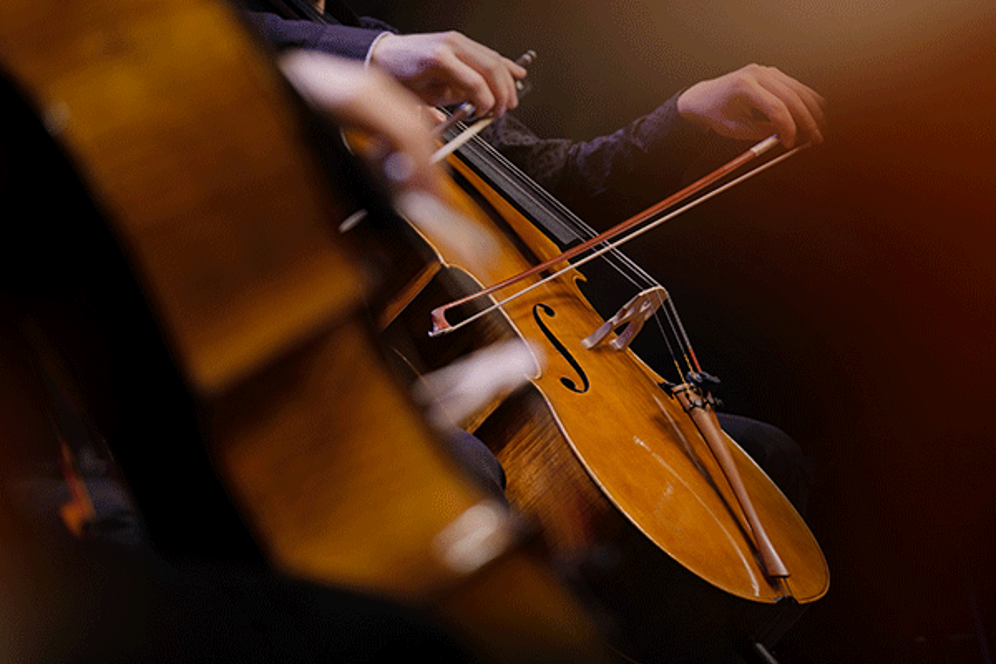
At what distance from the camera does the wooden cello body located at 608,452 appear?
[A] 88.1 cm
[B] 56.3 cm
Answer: A
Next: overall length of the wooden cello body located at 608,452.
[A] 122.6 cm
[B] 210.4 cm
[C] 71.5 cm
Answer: C
